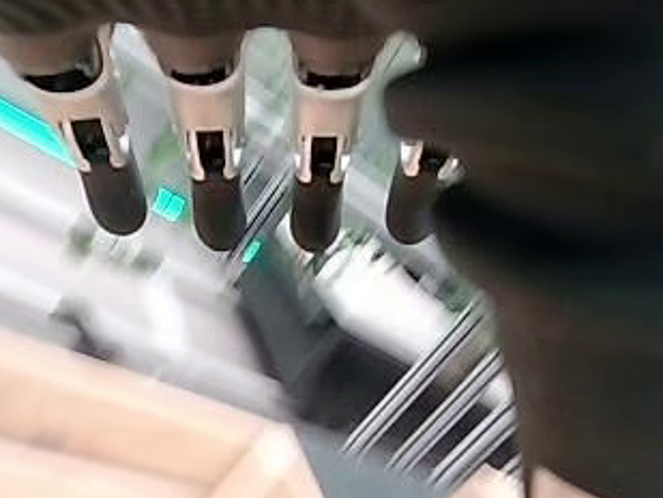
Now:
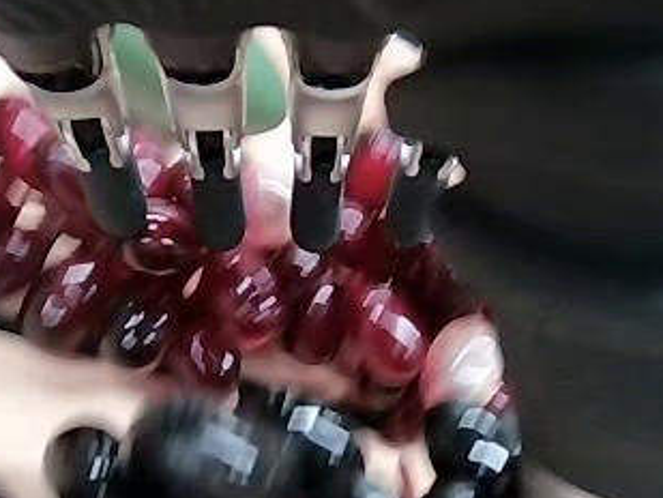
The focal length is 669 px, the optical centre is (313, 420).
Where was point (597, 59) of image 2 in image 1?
on the gripper
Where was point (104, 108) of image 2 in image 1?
on the gripper
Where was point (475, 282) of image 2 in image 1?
on the gripper
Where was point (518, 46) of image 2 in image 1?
on the gripper
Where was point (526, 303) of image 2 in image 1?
on the gripper
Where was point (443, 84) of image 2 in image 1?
on the gripper
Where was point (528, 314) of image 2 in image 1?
on the gripper
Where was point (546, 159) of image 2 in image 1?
on the gripper
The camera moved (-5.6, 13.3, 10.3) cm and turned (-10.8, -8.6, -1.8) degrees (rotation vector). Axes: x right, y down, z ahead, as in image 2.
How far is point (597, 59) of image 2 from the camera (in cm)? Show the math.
In image 1: it moves with the camera, so can't triangulate
Depth by eye ≈ 4.9 cm
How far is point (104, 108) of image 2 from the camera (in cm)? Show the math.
In image 1: it moves with the camera, so can't triangulate
Depth by eye ≈ 12.7 cm
